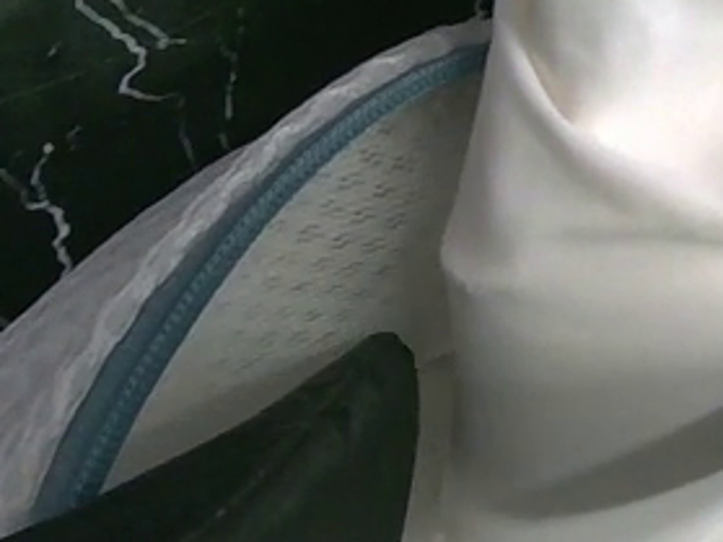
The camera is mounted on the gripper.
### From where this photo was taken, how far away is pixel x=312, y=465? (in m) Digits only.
0.110

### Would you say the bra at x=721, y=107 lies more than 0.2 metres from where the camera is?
No

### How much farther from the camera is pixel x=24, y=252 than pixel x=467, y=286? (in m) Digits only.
0.030

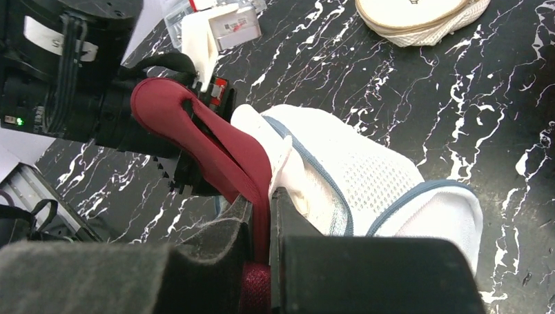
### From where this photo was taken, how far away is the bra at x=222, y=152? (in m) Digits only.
0.133

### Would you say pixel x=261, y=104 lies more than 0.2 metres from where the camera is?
Yes

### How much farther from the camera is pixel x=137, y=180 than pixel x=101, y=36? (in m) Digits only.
0.339

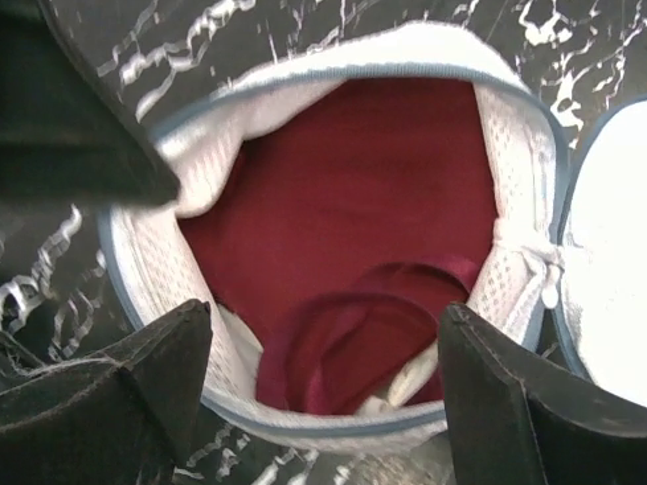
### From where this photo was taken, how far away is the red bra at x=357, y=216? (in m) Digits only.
0.234

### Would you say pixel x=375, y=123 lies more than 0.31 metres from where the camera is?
No

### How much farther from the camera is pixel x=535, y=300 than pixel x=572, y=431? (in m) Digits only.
0.137

